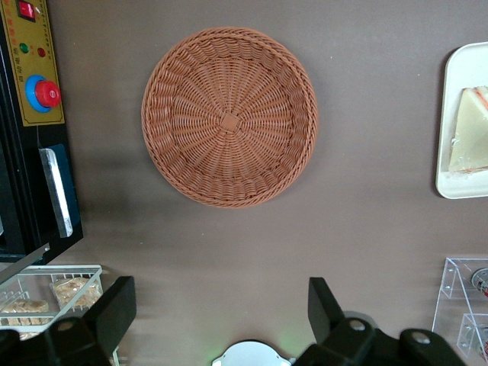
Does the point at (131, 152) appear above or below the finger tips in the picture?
Above
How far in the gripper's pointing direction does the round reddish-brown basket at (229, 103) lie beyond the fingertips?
About 38.2 cm
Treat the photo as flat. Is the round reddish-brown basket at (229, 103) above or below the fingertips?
Above
